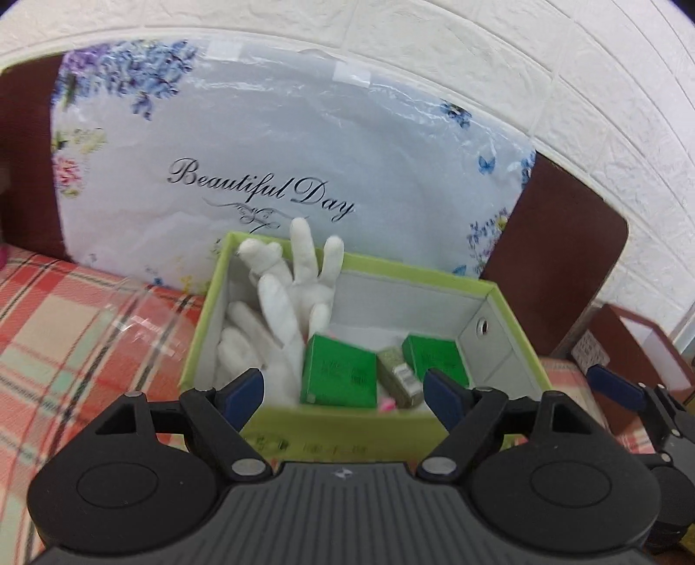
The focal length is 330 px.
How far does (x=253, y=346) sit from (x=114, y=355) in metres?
0.131

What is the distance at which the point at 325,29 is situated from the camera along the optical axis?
20.1 cm

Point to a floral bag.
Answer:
(282, 144)

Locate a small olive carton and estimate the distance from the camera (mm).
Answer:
(398,380), 281 mm

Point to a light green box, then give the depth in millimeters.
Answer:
[348,428], 175 millimeters

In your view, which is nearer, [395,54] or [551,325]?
[395,54]

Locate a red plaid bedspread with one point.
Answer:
(65,330)

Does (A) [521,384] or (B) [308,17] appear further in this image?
(A) [521,384]

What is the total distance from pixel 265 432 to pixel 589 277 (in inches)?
16.37

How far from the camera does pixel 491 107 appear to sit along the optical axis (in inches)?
9.49

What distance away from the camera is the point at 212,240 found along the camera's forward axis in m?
0.294

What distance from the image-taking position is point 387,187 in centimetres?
26.8

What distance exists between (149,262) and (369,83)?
0.282m

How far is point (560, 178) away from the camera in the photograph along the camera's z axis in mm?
259

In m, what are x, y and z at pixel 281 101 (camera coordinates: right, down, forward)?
(-0.048, -0.153, 0.220)

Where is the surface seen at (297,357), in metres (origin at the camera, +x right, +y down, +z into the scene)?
(-0.037, 0.052, 0.259)

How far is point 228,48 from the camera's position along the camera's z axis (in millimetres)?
190

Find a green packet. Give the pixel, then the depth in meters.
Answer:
(339, 376), 0.254 meters

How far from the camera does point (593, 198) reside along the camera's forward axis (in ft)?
0.887

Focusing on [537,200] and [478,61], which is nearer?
[478,61]

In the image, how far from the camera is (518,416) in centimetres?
8.5

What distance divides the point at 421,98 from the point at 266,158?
13.9 cm
